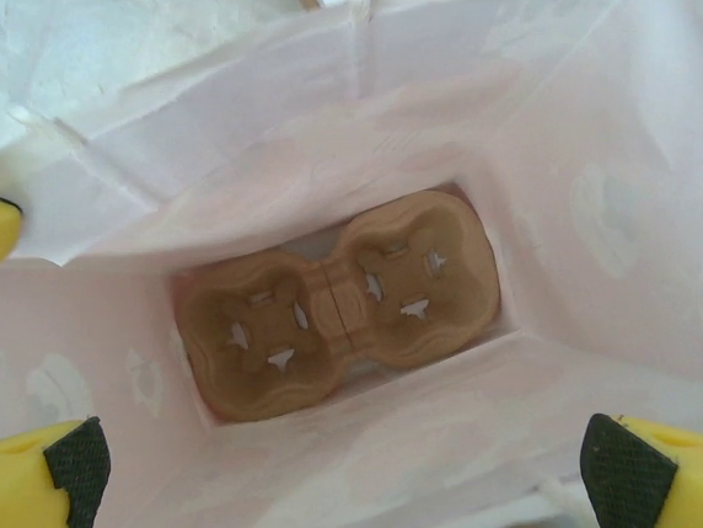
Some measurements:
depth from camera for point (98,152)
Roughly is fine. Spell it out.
Twelve centimetres.

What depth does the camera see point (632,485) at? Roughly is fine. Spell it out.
Eight centimetres.

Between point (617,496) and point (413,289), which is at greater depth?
Point (413,289).

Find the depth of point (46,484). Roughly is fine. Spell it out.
Seven centimetres.

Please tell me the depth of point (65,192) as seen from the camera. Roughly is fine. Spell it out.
Thirteen centimetres.

